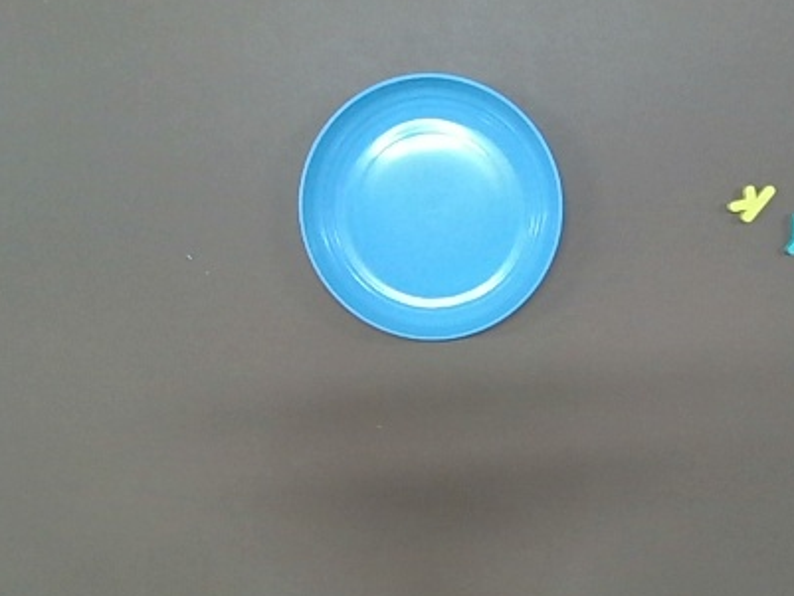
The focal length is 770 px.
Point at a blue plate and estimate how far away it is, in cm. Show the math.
Position in the image: (428, 189)
Edge pixels: (338, 113), (524, 299)
Span in pixels = sqrt((524 - 338)^2 + (299 - 113)^2) = 263 px
Real span: about 19.6 cm
Depth = focal length * real span / span in pixels = 770 * 19.6 / 263 = 57.4 cm
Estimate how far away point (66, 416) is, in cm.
63.1
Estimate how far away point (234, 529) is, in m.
0.654
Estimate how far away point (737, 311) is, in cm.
61.7
